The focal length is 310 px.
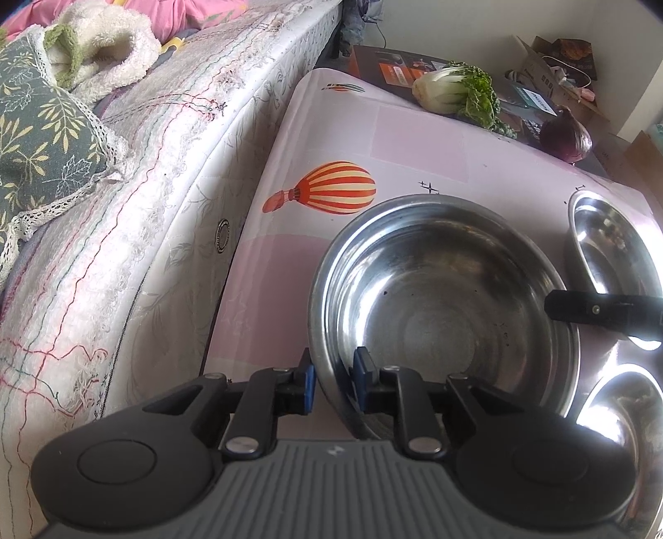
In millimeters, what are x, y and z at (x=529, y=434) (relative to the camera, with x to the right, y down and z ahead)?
(47, 36, 56)

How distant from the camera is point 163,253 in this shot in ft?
0.781

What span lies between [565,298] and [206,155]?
0.311 meters

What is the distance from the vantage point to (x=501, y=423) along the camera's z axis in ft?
0.206

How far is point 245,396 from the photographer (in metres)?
0.081

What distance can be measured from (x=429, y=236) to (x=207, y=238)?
246 millimetres

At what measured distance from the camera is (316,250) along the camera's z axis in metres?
0.220

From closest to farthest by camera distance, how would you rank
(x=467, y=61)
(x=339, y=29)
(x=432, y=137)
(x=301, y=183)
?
(x=301, y=183) < (x=432, y=137) < (x=339, y=29) < (x=467, y=61)

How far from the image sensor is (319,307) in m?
0.145

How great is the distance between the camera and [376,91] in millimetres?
365

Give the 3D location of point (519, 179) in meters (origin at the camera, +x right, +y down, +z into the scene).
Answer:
(0.201, -0.112, 0.278)

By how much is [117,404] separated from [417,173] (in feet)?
1.057

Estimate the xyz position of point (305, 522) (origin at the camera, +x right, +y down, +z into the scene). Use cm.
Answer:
(-0.5, 3.9, 3.9)

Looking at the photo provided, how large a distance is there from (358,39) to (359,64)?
1055mm

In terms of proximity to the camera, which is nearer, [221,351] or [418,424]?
[418,424]

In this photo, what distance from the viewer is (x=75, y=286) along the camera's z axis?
126 mm

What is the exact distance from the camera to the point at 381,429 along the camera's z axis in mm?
120

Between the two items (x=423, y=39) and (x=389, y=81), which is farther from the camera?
(x=423, y=39)

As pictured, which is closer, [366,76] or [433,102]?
[433,102]

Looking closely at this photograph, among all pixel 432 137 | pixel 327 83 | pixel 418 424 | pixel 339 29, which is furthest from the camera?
pixel 339 29

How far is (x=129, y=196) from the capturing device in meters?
0.165

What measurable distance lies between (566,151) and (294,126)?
0.434 metres

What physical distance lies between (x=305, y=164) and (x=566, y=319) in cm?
23.9
